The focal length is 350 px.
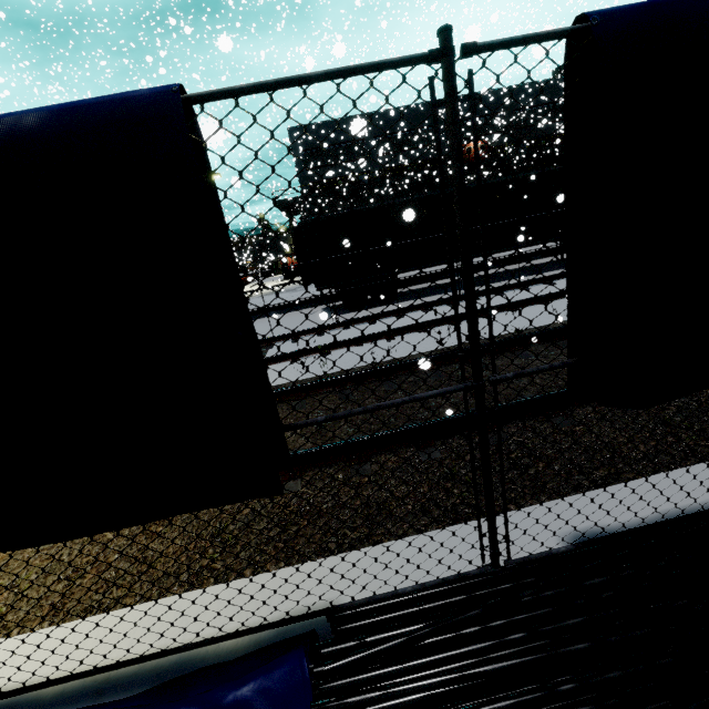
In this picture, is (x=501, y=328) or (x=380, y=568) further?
(x=501, y=328)

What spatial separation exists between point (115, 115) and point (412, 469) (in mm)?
3452

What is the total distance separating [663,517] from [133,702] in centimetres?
367

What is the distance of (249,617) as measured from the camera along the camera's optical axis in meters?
2.35

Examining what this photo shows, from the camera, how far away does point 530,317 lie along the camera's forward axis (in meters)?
7.88

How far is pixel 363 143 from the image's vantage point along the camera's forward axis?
39250mm

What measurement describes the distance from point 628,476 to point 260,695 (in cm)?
327

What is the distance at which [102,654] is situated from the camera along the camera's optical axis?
100 inches

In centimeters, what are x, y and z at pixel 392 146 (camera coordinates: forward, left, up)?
(3966, -428, 2324)

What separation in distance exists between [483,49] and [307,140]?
4331 centimetres

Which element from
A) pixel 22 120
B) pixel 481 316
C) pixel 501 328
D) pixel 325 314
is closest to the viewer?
pixel 22 120

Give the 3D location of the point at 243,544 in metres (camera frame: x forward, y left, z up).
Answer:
(3.20, 1.00, -1.71)

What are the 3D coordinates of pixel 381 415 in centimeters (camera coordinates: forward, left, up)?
(484, -37, -84)

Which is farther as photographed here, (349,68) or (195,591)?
(195,591)

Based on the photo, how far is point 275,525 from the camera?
3318 millimetres

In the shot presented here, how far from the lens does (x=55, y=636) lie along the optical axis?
2758mm

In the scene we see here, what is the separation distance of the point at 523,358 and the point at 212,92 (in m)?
5.52

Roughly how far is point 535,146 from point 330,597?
51051 millimetres

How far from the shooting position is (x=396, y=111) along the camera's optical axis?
38594mm

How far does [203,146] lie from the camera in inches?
64.6

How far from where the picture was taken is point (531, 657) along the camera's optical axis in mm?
1891

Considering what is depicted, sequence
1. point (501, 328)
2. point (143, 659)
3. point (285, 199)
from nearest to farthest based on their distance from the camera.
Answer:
point (143, 659)
point (501, 328)
point (285, 199)

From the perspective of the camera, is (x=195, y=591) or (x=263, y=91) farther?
(x=195, y=591)
